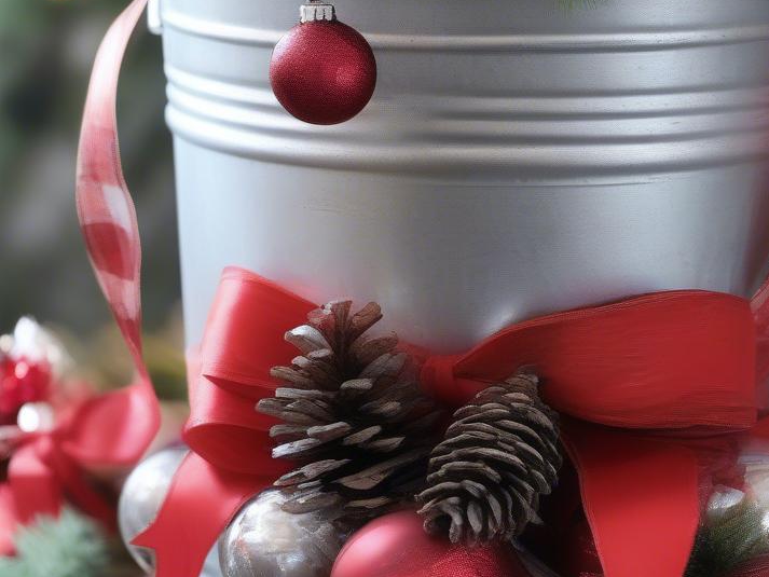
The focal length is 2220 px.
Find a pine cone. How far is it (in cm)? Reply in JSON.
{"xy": [351, 416], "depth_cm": 81.3}
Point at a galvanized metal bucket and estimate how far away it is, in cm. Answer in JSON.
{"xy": [504, 191], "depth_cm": 81.4}
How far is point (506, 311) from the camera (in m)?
0.823
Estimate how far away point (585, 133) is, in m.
0.812
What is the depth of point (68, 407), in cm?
99.2
